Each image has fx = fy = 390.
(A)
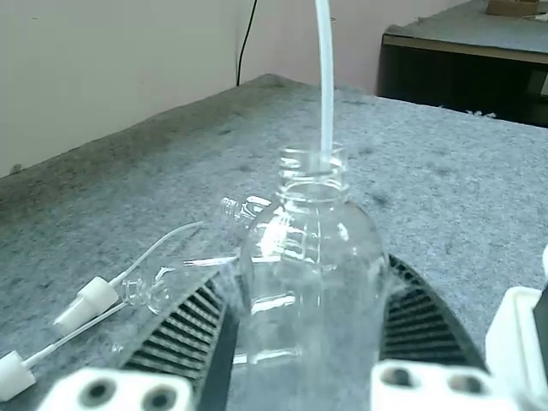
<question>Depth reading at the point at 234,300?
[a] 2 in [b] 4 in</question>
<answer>b</answer>
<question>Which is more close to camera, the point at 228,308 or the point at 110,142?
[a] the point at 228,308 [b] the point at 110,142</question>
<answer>a</answer>
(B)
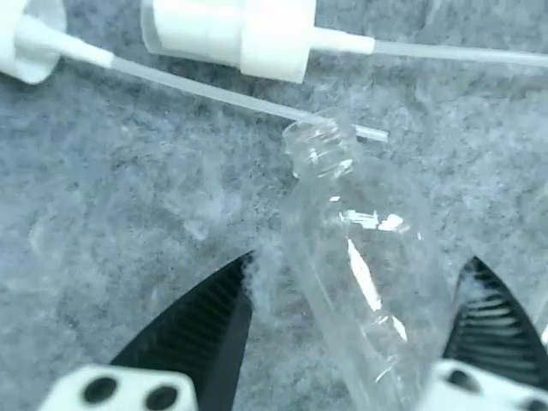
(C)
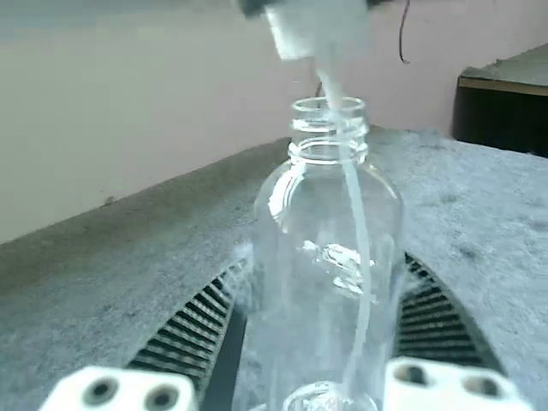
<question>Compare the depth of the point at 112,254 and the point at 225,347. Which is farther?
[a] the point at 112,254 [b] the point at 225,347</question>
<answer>a</answer>
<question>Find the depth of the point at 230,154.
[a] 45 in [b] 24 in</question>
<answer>b</answer>
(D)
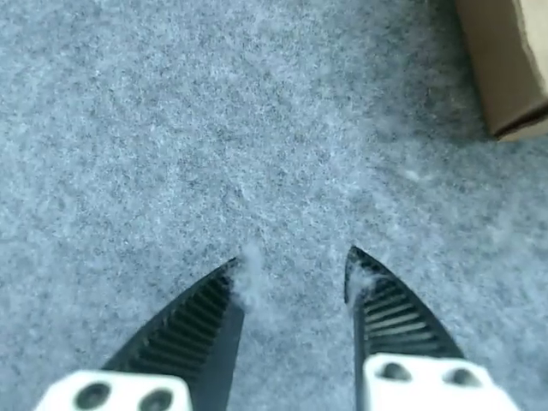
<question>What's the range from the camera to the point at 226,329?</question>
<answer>4 in</answer>
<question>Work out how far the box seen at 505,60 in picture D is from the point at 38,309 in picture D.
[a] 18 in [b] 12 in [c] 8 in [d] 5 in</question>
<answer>c</answer>
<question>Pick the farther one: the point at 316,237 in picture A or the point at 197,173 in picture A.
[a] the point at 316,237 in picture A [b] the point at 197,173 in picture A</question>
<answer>b</answer>
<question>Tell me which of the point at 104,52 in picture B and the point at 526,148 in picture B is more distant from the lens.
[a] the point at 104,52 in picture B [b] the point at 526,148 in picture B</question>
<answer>b</answer>
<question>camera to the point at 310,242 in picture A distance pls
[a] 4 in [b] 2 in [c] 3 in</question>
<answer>a</answer>
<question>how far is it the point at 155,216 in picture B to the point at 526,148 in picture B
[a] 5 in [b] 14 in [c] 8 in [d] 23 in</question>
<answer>a</answer>
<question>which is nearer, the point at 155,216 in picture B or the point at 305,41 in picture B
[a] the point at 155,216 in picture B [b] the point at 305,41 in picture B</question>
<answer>b</answer>
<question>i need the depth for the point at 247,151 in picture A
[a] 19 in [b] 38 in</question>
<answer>a</answer>
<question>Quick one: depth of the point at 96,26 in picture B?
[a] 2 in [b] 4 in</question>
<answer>b</answer>
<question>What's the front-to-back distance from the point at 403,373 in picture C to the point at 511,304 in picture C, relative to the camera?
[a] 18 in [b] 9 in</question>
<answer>b</answer>
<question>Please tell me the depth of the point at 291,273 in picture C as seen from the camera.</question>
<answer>4 in</answer>
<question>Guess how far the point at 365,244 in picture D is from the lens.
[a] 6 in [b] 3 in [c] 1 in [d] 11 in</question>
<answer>a</answer>
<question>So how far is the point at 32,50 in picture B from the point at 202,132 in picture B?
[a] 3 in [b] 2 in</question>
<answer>b</answer>
